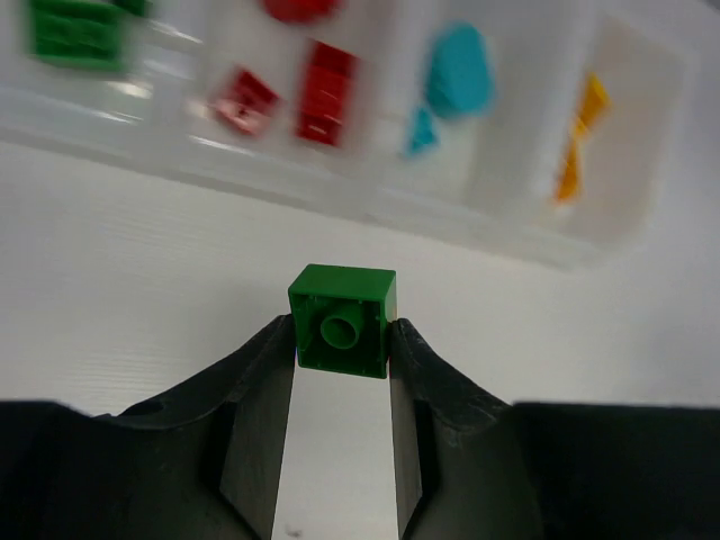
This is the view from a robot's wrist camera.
How far back from the surface at [383, 312] is the surface at [698, 383] along the optical axis?
approx. 39.6 centimeters

Depth comparison between the surface at [226, 305] and the surface at [680, 269]: which is farther?
the surface at [680, 269]

How far does the surface at [55, 230] lie from the point of view of this shot?
approx. 27.5 centimeters

What's the camera's distance to the surface at [443, 158]?
approx. 35.6 centimeters

